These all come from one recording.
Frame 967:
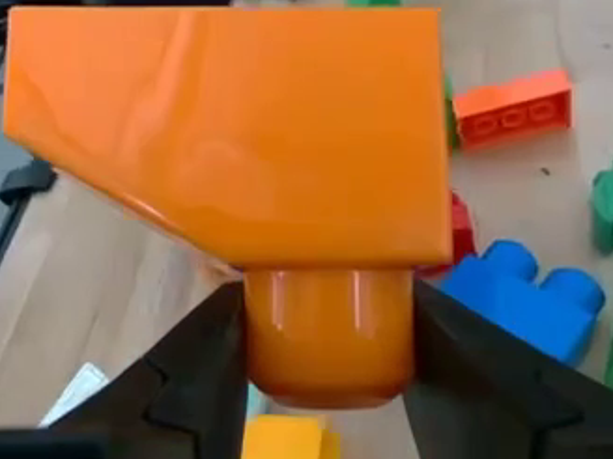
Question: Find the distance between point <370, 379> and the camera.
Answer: 0.092 m

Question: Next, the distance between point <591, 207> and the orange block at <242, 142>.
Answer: 0.269 m

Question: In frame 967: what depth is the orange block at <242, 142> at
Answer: 0.087 m

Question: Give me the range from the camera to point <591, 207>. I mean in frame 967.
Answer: 0.311 m

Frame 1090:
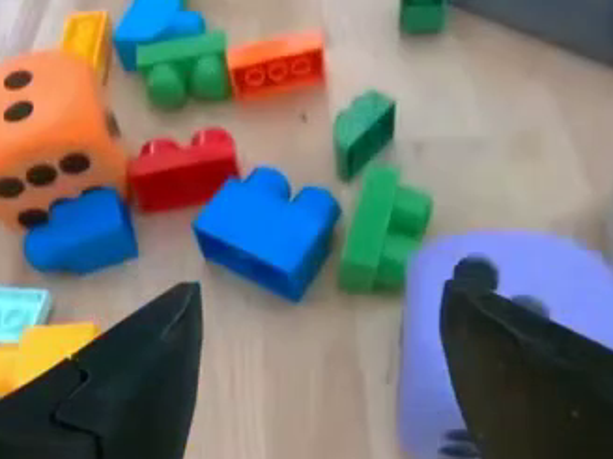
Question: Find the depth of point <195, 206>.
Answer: 0.368 m

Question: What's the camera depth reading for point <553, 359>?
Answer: 0.076 m

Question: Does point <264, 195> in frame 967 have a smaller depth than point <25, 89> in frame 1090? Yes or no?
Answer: yes

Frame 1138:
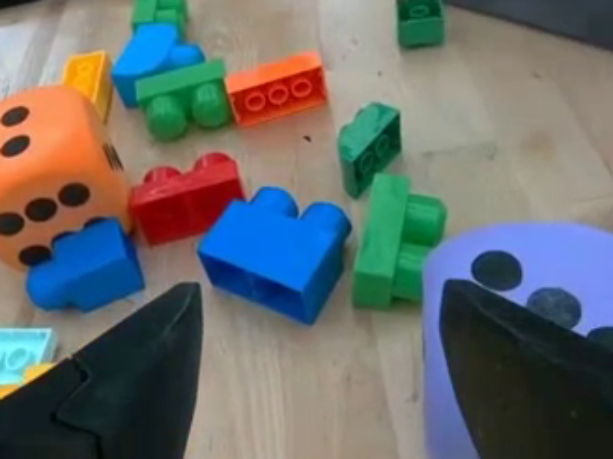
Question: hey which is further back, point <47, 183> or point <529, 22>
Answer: point <529, 22>

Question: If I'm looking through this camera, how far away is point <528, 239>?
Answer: 0.228 m

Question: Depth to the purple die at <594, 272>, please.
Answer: 0.215 m

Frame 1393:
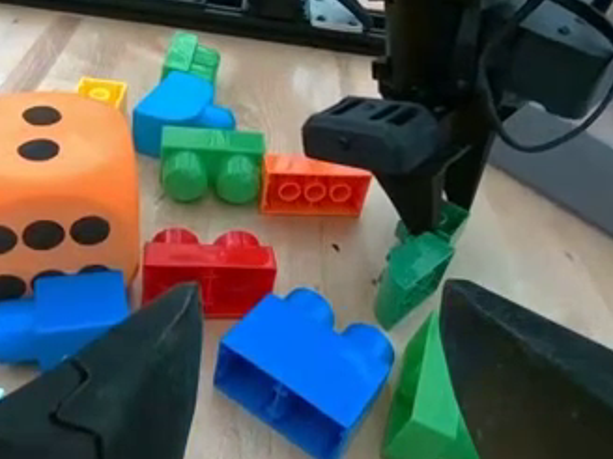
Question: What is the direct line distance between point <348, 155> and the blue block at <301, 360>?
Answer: 0.091 m

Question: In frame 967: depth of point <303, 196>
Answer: 0.088 m

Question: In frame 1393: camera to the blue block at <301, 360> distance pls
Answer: 0.255 m

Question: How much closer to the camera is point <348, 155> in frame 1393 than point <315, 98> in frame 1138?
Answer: 0.140 m

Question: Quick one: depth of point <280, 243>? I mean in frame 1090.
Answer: 0.310 m

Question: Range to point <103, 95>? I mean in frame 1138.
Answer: 0.439 m

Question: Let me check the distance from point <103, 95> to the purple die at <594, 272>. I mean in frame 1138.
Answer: 0.355 m

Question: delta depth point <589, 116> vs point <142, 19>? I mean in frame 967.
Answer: 0.282 m

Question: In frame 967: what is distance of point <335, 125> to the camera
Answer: 0.088 m

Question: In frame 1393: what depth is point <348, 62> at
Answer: 0.557 m

